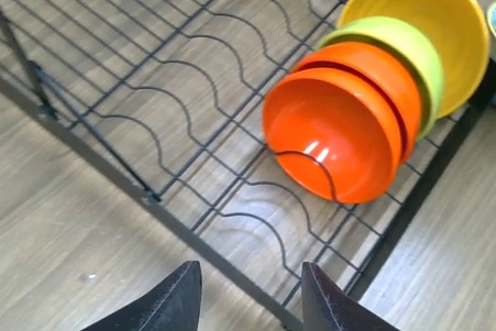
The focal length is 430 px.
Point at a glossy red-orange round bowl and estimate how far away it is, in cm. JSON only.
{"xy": [330, 127], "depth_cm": 33.9}
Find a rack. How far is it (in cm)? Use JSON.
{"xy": [145, 55], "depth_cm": 39.3}
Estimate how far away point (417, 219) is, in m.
0.392
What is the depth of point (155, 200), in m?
0.299
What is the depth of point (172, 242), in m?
0.350
